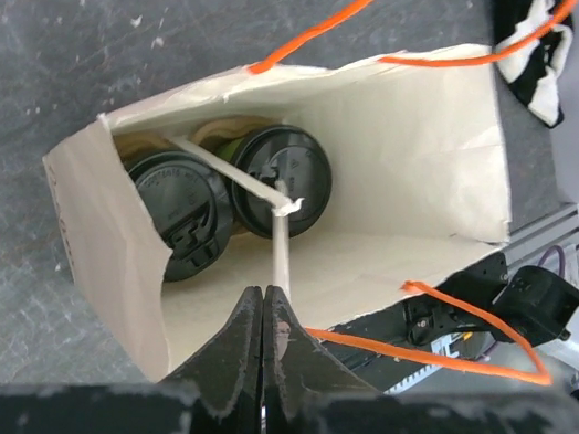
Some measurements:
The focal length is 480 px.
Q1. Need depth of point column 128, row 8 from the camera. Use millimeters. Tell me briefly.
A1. From the lens, point column 128, row 8 is about 421 mm away.

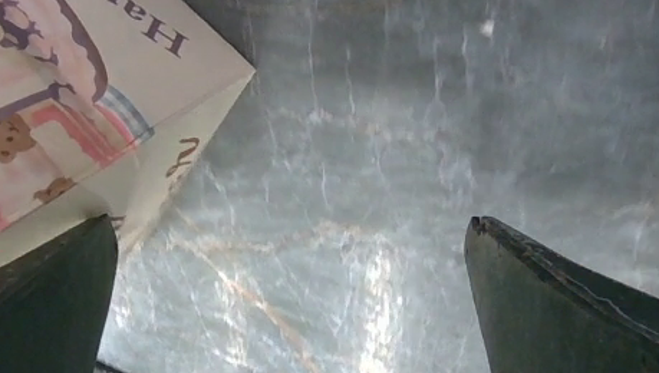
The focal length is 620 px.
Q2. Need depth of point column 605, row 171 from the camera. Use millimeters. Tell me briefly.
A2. From the lens, point column 605, row 171 is about 153 mm away.

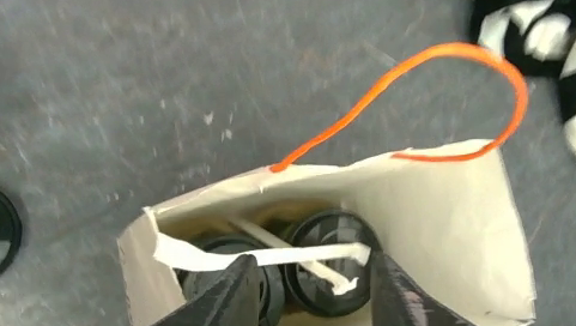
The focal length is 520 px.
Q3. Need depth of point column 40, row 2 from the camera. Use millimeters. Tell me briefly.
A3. From the lens, point column 40, row 2 is about 497 mm away.

